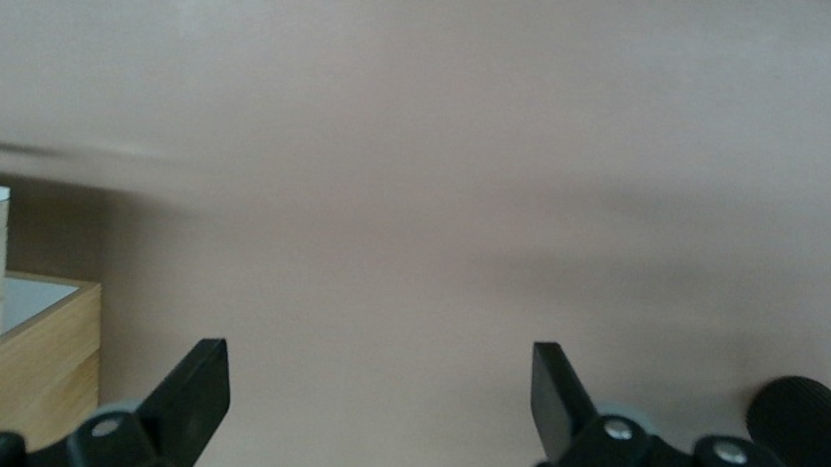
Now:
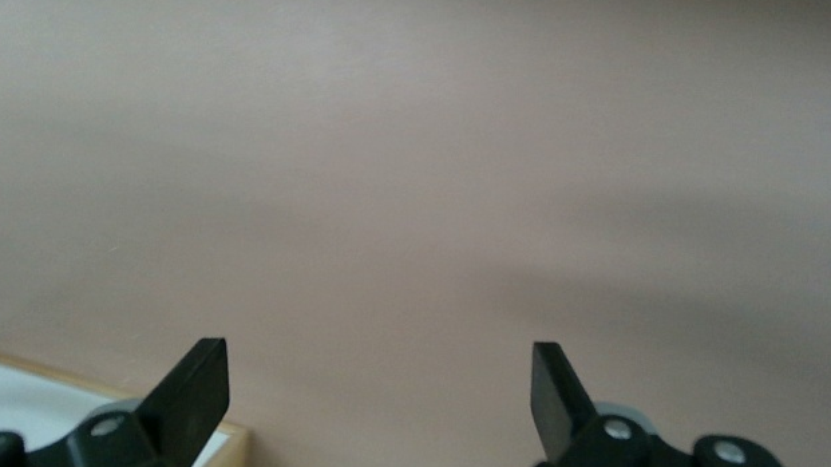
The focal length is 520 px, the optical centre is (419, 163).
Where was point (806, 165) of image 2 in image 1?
[547, 1]
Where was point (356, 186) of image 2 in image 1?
[176, 46]
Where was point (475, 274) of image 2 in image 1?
[290, 118]
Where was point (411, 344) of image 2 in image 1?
[240, 188]
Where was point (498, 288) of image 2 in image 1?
[311, 128]
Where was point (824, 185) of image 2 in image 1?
[562, 17]
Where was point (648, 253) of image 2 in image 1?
[432, 86]
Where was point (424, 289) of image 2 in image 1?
[247, 136]
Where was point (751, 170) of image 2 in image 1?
[507, 8]
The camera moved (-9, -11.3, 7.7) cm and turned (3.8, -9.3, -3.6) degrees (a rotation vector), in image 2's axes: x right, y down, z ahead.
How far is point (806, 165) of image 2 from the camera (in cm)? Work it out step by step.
Same point in image 1: (547, 1)
Lens distortion: small
Corrected for the turn = (547, 1) rotated by (-3.8, 9.3, 3.6) degrees = (647, 41)
Disparity in x = 647 - 806 = -159 px
Pixels from centre = 647 - 419 = 228 px
Depth = (focal length * move right - pixels from centre * move ahead) / disparity = (520 * (-9) - 228 * 7.7) / (-159) = (-4680 - 1755.6) / (-159) = -6435.6 / (-159) = 40.5 cm
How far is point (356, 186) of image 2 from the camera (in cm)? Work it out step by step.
Same point in image 1: (176, 46)
Lens distortion: small
Corrected for the turn = (176, 46) rotated by (-3.8, 9.3, 3.6) degrees = (281, 76)
Disparity in y = 76 - 186 = -110 px
Pixels from centre = 76 - 163 = -87 px
Depth = (focal length * move down - pixels from centre * move ahead) / disparity = (520 * (-11.3) - (-87) * 7.7) / (-110) = (-5876 - (-669.9)) / (-110) = -5206.1 / (-110) = 47.3 cm
